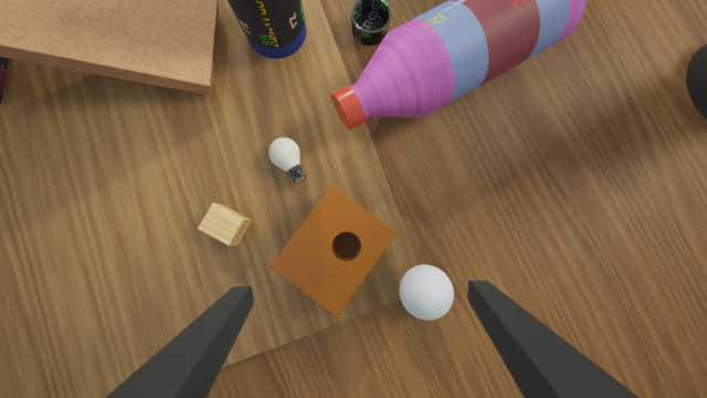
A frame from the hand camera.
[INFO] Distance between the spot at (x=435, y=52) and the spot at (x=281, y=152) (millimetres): 130
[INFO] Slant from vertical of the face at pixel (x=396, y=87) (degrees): 50
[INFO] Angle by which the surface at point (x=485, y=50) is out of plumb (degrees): 53
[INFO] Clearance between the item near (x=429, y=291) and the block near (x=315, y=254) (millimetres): 26
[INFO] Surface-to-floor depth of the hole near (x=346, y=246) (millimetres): 29
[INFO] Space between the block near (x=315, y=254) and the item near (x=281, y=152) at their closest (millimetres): 23
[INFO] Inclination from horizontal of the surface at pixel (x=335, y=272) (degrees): 0
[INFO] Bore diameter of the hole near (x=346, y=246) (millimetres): 20
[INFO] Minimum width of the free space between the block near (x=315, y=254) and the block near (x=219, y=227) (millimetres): 38
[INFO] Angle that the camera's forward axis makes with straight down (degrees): 6
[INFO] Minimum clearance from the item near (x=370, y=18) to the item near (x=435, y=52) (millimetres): 21
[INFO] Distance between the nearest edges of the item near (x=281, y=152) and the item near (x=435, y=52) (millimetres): 41
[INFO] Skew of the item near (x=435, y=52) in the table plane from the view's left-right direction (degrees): 30
